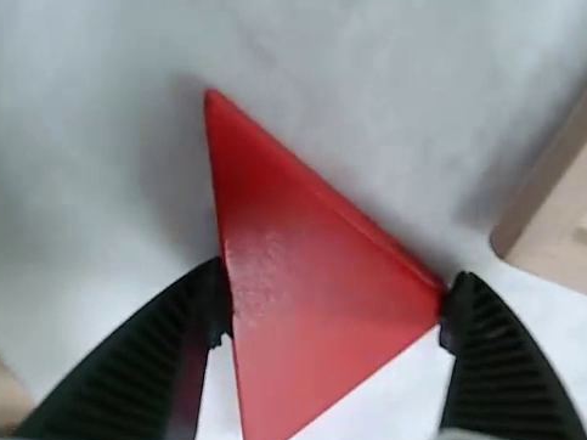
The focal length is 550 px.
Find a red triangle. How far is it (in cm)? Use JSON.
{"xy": [331, 299], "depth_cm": 13.1}
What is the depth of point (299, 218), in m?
0.12
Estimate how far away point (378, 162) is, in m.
0.12
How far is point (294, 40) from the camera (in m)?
0.11
